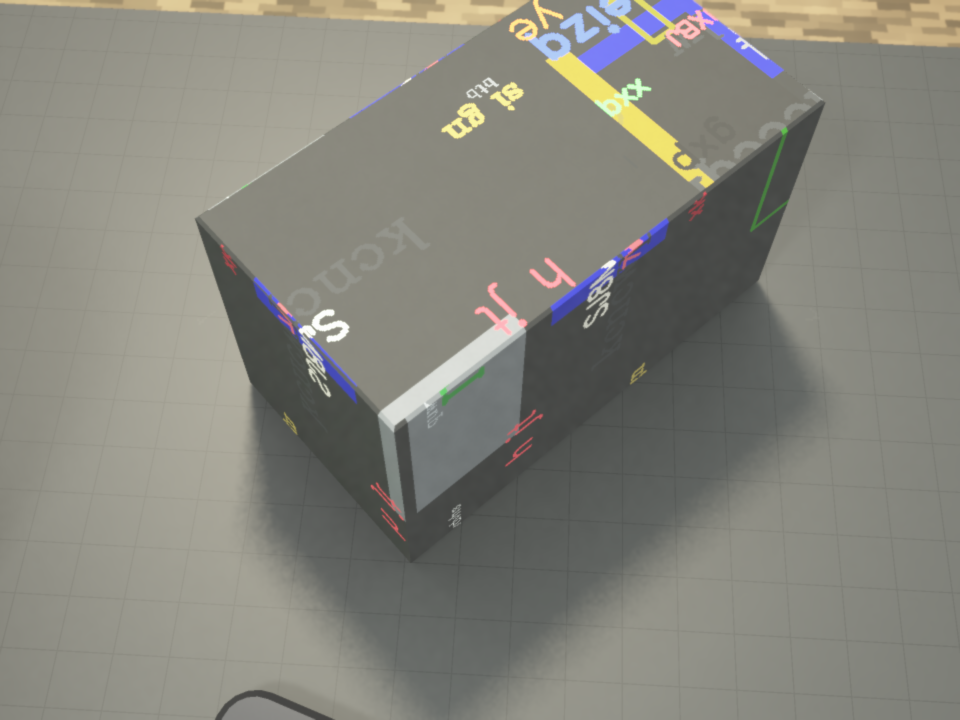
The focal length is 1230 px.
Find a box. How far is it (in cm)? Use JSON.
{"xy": [506, 245], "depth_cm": 25.5}
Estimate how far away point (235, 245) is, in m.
0.255
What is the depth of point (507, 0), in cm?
154.6
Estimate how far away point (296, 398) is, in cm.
28.8
